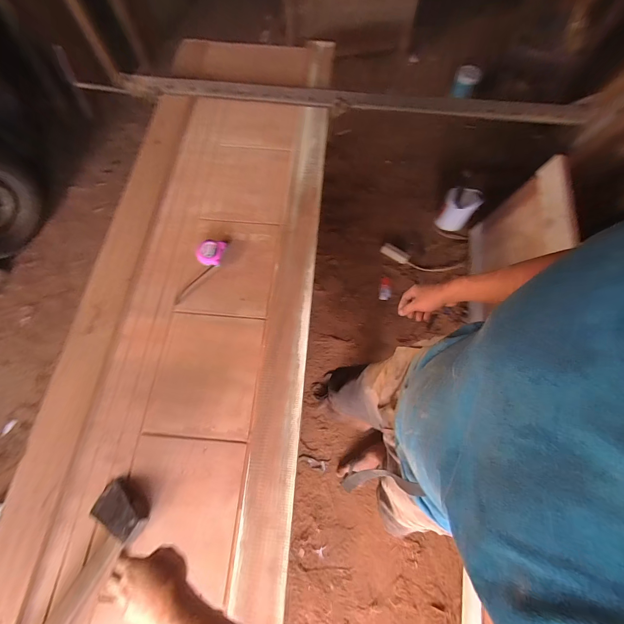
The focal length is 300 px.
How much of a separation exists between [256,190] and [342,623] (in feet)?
5.20

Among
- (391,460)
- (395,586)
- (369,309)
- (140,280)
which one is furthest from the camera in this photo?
(369,309)

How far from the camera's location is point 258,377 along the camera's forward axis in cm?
68.8

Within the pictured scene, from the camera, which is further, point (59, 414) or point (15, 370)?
point (15, 370)

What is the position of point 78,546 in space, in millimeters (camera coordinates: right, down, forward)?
(-441, 442, 560)

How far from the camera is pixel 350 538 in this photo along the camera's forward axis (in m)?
1.22

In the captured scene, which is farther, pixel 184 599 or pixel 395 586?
pixel 395 586

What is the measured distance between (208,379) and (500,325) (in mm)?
594

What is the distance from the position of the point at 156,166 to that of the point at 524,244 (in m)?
1.59

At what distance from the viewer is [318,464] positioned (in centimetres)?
132.3

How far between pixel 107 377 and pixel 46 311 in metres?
1.64

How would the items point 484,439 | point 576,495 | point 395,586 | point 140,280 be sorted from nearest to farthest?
point 576,495, point 484,439, point 140,280, point 395,586

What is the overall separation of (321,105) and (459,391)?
105.6 cm

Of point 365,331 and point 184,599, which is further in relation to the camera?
point 365,331

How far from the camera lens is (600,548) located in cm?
15.9

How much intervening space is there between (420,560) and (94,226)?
102.10 inches

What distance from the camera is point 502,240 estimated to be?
1.48 m

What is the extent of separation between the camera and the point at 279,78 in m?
1.26

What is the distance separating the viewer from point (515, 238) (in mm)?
1423

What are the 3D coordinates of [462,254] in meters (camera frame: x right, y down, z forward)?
(0.937, -0.357, 1.848)

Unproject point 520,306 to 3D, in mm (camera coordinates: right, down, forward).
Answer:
(184, -5, 261)

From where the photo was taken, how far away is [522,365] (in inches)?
9.17

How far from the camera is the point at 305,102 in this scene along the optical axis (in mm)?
1002
